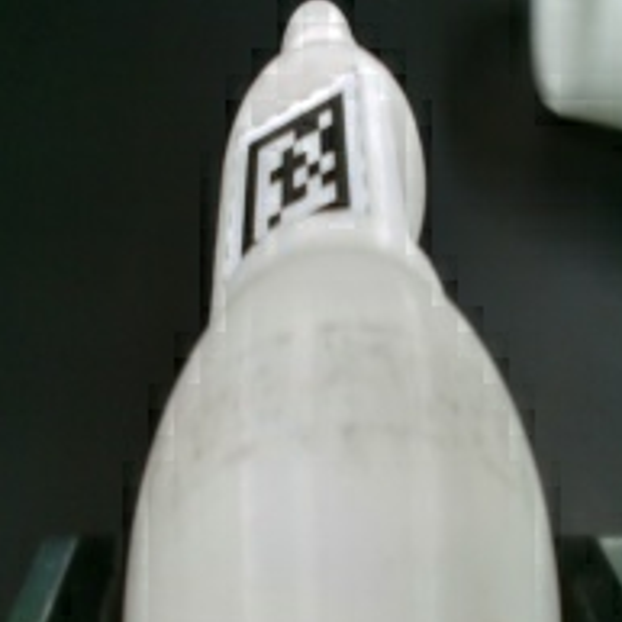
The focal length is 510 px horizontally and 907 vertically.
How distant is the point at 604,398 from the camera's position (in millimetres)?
184

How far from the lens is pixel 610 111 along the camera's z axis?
0.20 metres

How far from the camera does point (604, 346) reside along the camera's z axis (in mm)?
190

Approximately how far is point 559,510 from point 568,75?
0.315 feet

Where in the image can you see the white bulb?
(323, 365)

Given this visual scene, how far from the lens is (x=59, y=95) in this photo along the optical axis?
7.64 inches

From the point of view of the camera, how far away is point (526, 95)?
0.22 metres

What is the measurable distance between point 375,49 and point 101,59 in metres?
0.11

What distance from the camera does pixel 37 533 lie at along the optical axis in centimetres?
15.0

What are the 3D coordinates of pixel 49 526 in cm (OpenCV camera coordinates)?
(-7.7, 3.6, 15.1)

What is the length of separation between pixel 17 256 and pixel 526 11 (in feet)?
0.72

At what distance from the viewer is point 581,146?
0.22 m

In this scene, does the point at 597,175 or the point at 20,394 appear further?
the point at 597,175

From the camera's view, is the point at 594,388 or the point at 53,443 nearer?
the point at 53,443

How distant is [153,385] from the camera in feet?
0.55

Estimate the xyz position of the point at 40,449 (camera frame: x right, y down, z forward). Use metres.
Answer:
(-0.083, 0.024, 0.157)

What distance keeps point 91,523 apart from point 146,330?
38 millimetres
